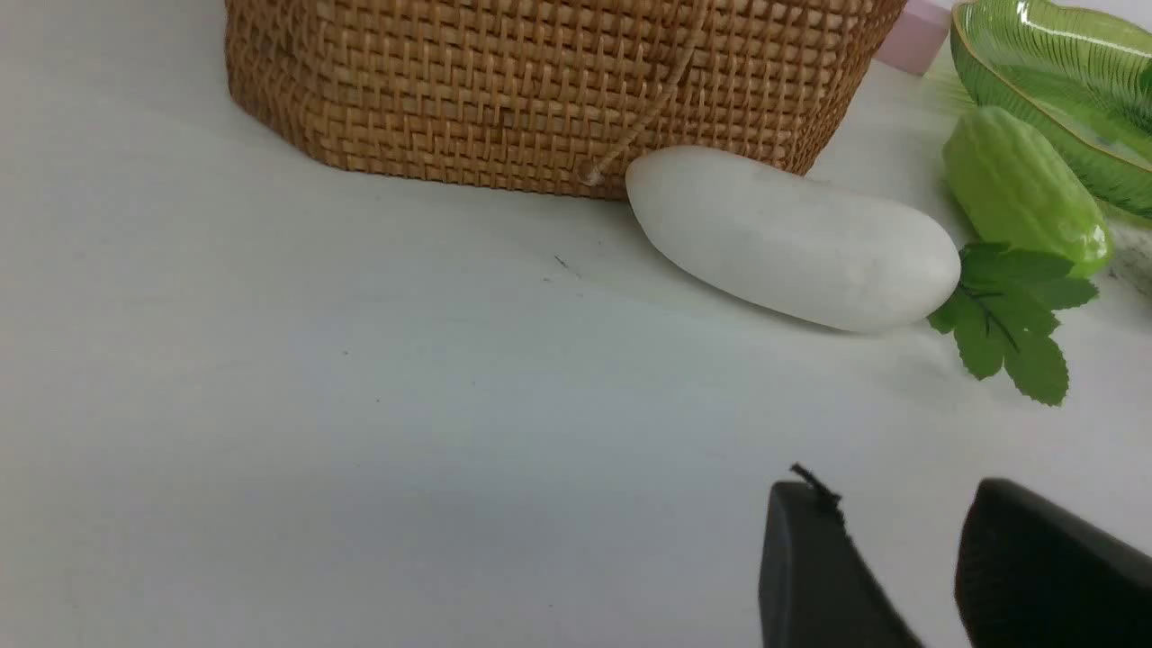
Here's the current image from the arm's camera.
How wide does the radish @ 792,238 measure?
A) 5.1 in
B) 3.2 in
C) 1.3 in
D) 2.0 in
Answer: D
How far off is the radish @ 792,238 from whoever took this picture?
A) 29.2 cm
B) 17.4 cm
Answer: A
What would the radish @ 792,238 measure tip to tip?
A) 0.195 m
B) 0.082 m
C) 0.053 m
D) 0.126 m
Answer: D
